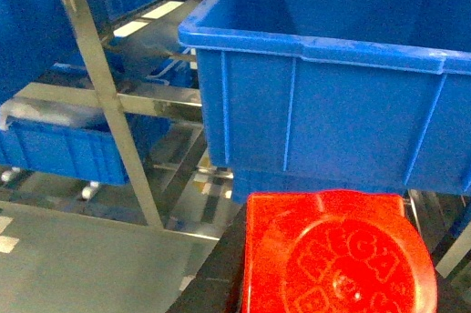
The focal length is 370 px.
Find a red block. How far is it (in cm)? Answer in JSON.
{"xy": [337, 270], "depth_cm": 6.4}
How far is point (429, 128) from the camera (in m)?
0.363
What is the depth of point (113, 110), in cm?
60.7
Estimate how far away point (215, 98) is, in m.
0.374
